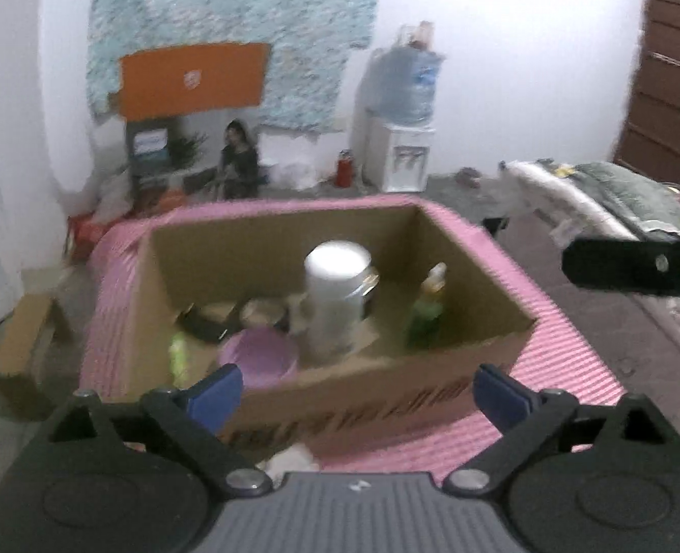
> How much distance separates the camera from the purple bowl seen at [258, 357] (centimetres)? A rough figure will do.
36 centimetres.
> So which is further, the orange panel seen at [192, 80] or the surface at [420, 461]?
The orange panel seen at [192, 80].
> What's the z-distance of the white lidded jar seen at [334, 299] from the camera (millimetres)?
321 millimetres.
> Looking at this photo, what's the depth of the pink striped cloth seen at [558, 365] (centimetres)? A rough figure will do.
38 centimetres.
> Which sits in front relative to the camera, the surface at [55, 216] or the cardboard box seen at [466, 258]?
The cardboard box seen at [466, 258].
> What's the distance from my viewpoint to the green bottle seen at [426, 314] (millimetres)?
364 millimetres.
